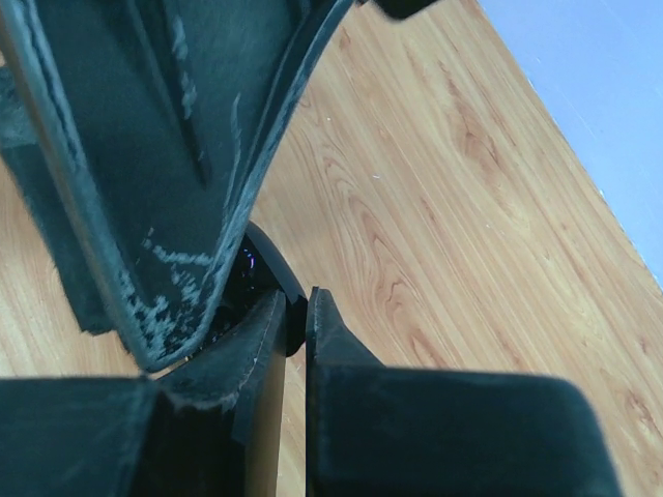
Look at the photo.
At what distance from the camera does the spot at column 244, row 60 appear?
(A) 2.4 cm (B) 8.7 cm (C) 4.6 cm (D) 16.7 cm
(B) 8.7 cm
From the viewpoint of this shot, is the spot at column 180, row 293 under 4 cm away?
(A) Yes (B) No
(B) No
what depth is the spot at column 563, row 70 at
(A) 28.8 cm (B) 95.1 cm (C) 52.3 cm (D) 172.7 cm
(C) 52.3 cm
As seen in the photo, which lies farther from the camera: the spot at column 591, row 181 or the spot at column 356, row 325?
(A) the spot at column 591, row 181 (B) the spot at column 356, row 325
(A) the spot at column 591, row 181
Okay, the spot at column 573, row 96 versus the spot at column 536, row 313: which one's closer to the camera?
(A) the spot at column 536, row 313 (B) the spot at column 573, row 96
(A) the spot at column 536, row 313
